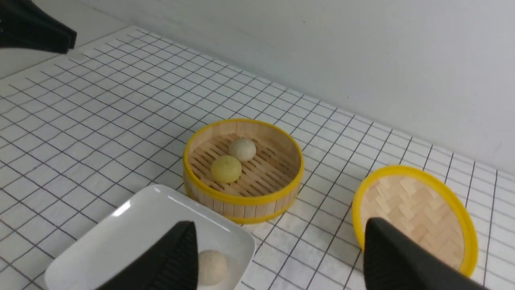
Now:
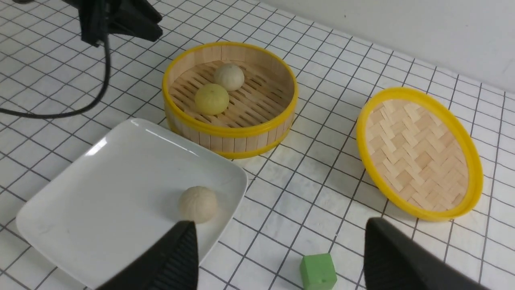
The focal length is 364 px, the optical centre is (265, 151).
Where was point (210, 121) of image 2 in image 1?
[223, 188]
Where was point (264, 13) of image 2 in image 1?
[275, 91]
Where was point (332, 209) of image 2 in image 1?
[335, 276]
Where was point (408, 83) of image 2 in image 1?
[406, 159]
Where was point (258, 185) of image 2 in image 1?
[265, 250]
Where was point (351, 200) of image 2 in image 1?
[352, 269]
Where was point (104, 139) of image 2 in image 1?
[128, 202]
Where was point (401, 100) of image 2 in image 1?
[398, 176]
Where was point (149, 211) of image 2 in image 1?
hidden
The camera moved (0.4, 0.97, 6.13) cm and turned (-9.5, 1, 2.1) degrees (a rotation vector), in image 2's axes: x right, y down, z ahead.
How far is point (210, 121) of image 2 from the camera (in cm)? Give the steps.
Same point in image 1: (223, 188)
Lens distortion: small
With the camera's turn undone = (223, 188) rotated by (9.5, -1, -2.1) degrees = (217, 129)
Shift in y = 129 − 121 = 8 px, too small to triangulate
Depth by eye ≈ 59.9 cm
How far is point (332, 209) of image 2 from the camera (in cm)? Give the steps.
Same point in image 1: (335, 276)
Lens distortion: small
With the camera's turn undone = (335, 276) rotated by (9.5, -1, -2.1) degrees = (329, 209)
Shift in x = 329 − 332 = -3 px, too small to triangulate
Depth by eye ≈ 54.1 cm
